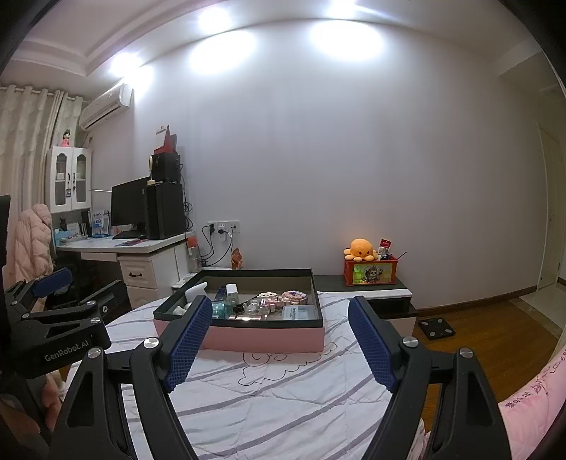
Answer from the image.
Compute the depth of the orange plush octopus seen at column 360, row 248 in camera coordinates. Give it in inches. 48.6 inches
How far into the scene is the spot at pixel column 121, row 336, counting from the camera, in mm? 302 millimetres
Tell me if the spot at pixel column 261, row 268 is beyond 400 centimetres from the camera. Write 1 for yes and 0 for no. 0
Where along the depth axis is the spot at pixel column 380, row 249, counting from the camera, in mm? 1389 millimetres
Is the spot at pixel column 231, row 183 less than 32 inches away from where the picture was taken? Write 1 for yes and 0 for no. 0
